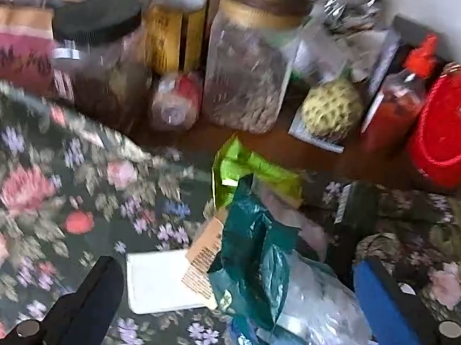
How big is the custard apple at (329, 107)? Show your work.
Physical size ≈ 6.9 cm
Opposite edges: (311, 89), (352, 129)
Size in pixels = sqrt((352 - 311)^2 + (129 - 89)^2) = 57 px
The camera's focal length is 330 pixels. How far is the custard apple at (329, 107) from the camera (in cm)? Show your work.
Distance = focal length * physical size / size in pixels = 330 * 6.9 / 57 = 39.9 cm
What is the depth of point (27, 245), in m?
0.263
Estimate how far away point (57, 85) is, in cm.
29.6
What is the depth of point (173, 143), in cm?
36.9
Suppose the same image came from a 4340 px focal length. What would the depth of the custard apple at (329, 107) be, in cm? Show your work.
Distance = focal length * physical size / size in pixels = 4340 * 6.9 / 57 = 525.4 cm
